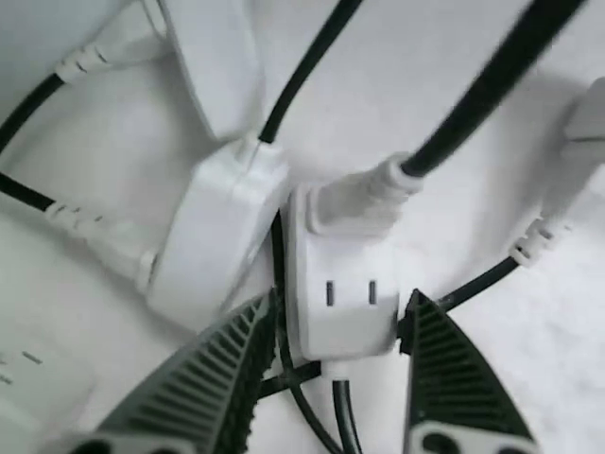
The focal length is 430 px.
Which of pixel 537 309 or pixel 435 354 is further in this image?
pixel 537 309

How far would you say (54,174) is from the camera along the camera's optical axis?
143 millimetres

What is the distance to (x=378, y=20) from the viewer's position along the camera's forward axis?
13.3 cm

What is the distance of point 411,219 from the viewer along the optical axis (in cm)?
14.3

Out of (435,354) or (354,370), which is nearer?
(435,354)

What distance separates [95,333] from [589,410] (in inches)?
6.59

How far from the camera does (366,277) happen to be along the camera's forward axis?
0.12 metres

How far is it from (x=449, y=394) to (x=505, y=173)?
8.2 centimetres

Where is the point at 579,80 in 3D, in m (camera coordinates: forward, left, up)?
(0.133, -0.088, 0.044)

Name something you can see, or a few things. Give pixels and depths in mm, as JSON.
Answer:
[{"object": "oval white plug", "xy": [213, 237], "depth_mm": 116}, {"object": "white outlet socket", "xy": [345, 303], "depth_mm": 120}]

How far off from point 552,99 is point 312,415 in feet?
0.42

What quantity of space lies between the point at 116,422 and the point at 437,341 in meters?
0.07

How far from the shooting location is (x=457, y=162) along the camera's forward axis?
0.459 feet

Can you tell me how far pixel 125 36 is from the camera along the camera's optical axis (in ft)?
0.42

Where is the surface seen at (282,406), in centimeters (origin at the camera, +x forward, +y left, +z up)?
(14.8, 0.4, -6.3)

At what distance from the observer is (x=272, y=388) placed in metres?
0.14

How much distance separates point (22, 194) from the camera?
0.434ft
